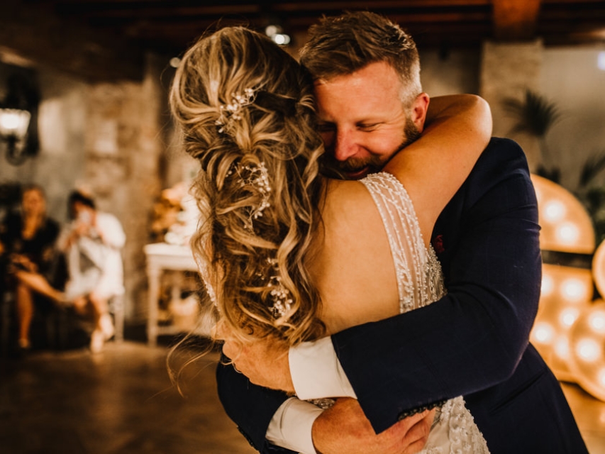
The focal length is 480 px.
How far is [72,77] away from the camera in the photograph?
6.01m

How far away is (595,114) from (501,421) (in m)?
5.74

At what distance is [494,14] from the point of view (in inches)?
165

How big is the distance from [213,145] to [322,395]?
1.69ft

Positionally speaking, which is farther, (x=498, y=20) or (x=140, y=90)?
(x=140, y=90)

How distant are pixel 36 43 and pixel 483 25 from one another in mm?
4331

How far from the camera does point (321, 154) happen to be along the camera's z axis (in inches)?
36.4

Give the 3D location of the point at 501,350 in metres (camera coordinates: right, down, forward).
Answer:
(0.33, 0.21, 0.80)

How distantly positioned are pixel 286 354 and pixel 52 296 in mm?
4984

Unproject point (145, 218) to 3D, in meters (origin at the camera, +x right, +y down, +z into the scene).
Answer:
(-1.92, -0.10, 5.98)

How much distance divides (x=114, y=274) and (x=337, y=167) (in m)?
4.61

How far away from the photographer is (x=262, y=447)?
42.4 inches

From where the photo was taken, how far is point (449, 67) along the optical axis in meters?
5.67

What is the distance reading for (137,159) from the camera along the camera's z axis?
19.3ft

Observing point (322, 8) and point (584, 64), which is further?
point (584, 64)

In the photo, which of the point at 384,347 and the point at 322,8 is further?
the point at 322,8

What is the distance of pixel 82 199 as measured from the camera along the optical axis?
16.7 feet

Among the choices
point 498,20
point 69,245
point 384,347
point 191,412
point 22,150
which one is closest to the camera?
point 384,347

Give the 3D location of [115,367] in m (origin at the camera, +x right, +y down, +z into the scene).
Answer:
(-1.74, 1.32, 4.57)

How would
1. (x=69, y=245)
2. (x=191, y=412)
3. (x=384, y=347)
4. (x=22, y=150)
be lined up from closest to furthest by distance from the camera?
(x=384, y=347)
(x=191, y=412)
(x=69, y=245)
(x=22, y=150)

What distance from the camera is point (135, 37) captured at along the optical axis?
5.65m

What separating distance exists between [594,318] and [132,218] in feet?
16.1

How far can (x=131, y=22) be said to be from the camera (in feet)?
16.8
